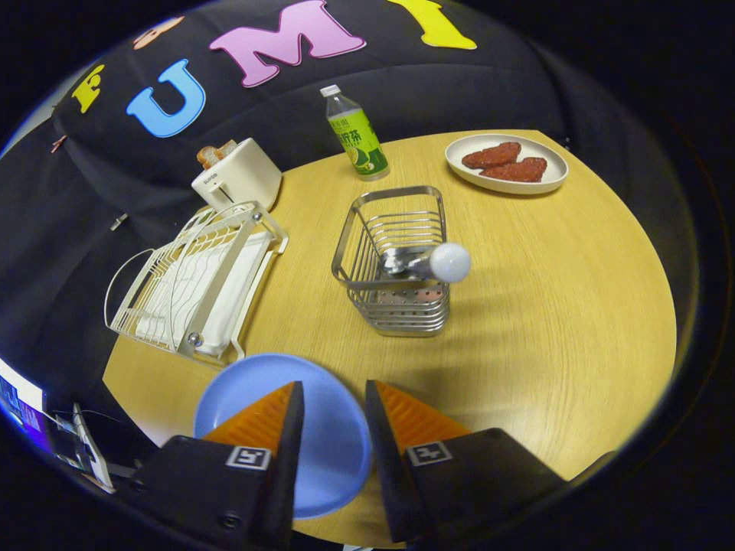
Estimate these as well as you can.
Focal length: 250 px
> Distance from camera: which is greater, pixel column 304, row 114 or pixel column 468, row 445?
pixel column 304, row 114
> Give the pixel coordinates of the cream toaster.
column 238, row 177
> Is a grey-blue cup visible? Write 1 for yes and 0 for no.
0
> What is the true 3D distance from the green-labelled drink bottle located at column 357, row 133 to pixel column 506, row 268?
31.2 centimeters
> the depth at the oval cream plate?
30.9 centimeters
